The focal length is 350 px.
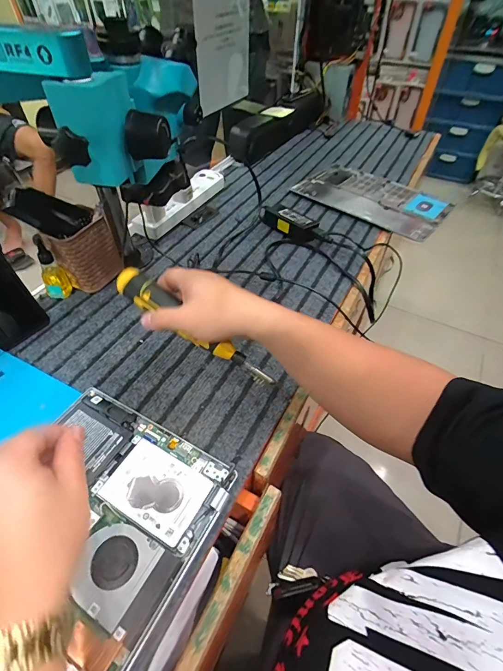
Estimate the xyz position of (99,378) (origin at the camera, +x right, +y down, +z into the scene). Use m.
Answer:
(-0.203, 0.057, 0.465)

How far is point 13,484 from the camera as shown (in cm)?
22.3

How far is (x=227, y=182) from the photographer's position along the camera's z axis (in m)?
0.858

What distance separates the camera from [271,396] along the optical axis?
0.453 meters

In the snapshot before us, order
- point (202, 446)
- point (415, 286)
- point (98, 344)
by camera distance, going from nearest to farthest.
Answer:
point (202, 446) < point (98, 344) < point (415, 286)

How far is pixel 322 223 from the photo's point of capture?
2.400ft

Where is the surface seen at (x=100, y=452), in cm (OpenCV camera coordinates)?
(-16.6, 12.9, 38.1)

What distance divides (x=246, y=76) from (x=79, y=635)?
3.367 ft

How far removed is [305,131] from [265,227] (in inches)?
19.43

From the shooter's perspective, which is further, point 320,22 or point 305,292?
point 320,22

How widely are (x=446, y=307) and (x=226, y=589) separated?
1927 mm

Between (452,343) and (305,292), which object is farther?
(452,343)

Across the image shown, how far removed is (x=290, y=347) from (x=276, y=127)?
0.762 meters

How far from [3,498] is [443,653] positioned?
33.4cm

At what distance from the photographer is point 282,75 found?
4.707ft

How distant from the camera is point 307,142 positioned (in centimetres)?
97.9

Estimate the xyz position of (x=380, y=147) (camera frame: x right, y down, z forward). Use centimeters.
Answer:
(34.3, -49.8, 92.1)

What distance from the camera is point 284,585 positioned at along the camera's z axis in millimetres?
470

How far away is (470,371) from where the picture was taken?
5.004 feet

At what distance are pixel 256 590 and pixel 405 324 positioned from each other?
46.95 inches

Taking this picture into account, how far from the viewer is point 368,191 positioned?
0.786 metres

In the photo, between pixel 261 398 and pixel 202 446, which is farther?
pixel 261 398

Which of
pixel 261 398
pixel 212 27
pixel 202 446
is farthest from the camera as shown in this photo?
pixel 212 27
